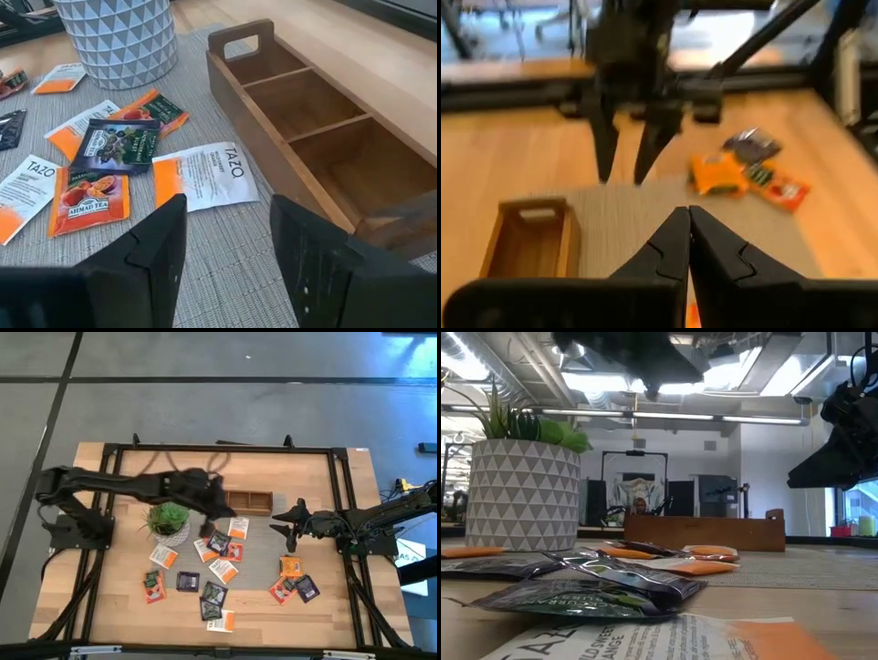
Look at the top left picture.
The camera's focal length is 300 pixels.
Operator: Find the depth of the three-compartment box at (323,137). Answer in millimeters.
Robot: Roughly 198 mm from the viewpoint.
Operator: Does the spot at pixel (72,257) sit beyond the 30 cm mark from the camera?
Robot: No
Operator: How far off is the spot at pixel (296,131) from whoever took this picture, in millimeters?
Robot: 261 mm or so.
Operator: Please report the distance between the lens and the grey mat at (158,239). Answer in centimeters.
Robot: Roughly 7.0 cm from the viewpoint.
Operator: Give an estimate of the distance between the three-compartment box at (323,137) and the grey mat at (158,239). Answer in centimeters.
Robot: Estimated: 15.6 cm.
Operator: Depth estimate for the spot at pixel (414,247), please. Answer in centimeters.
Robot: Estimated at 16.6 cm.
